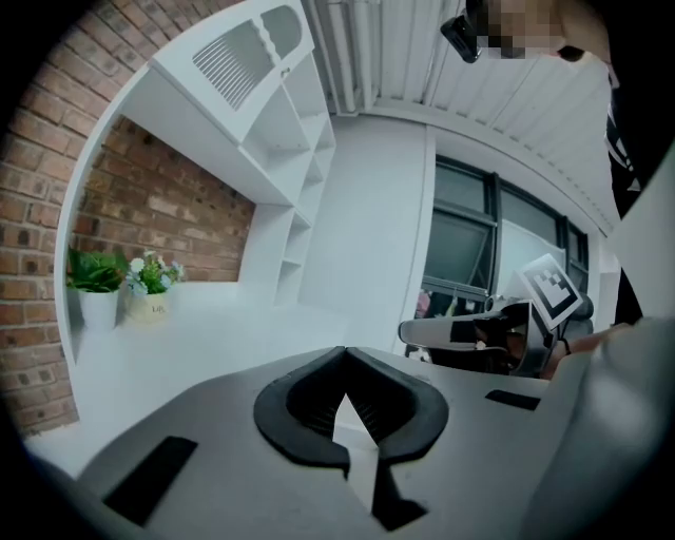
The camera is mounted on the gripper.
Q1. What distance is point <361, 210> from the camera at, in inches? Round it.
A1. about 49 in

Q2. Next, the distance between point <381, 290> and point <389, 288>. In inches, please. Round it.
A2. about 3 in

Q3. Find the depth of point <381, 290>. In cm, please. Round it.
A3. about 121 cm

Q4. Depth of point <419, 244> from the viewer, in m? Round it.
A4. about 1.20 m

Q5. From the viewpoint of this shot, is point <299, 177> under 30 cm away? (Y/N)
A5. N

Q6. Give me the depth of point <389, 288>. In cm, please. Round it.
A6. about 121 cm

